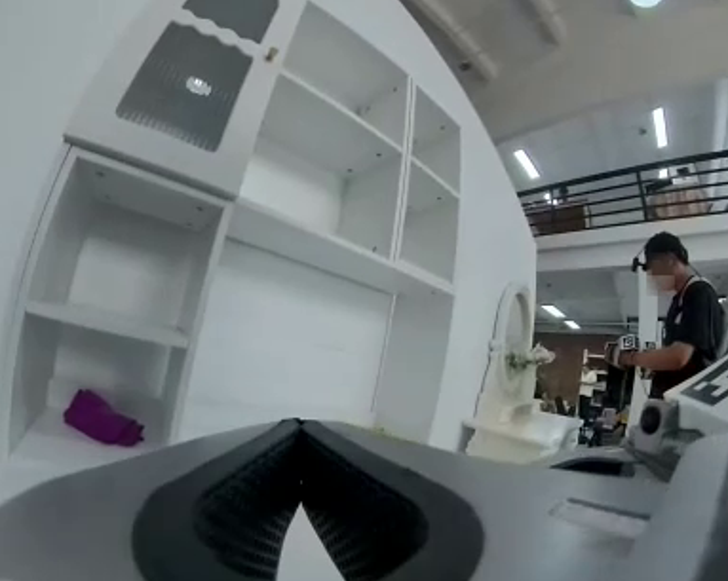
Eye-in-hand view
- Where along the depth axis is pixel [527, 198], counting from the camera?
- Depth: 4322 millimeters.
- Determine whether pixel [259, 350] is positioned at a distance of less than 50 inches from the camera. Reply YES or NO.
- YES
